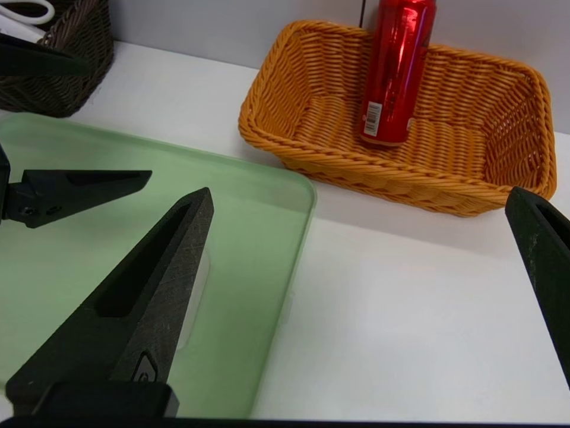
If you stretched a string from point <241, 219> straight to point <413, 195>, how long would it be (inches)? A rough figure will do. 7 inches
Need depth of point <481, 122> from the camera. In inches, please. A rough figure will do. 17 inches
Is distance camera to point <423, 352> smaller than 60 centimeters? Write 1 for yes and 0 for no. 1
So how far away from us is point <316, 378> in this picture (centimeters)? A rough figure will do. 32 centimeters
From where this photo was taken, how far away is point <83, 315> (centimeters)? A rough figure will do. 8 centimeters
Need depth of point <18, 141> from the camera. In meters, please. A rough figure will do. 0.47 meters
